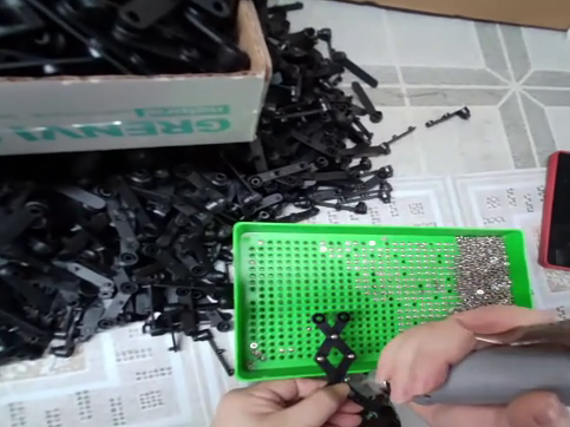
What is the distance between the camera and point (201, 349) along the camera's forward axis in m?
0.272

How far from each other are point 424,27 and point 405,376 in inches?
17.50

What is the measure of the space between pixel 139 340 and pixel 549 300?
36.7cm

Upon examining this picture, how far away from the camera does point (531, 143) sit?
1.240 feet

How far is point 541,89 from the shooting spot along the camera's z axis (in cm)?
40.6

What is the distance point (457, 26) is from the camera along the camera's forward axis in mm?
420

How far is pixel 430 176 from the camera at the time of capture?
35.1 cm

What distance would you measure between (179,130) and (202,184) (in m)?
0.066

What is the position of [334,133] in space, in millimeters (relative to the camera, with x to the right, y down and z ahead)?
(44, -88, 334)

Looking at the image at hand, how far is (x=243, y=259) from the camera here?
0.961 ft

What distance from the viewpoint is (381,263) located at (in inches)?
11.81

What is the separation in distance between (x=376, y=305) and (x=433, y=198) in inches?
5.84

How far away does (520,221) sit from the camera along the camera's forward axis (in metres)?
0.340

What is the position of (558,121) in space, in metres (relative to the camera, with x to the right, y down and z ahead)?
(0.299, -0.135, 0.393)

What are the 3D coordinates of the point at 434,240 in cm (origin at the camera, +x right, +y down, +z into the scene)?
(13.3, 3.0, 31.2)

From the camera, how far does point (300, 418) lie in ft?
0.633

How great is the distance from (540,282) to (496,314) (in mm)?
250
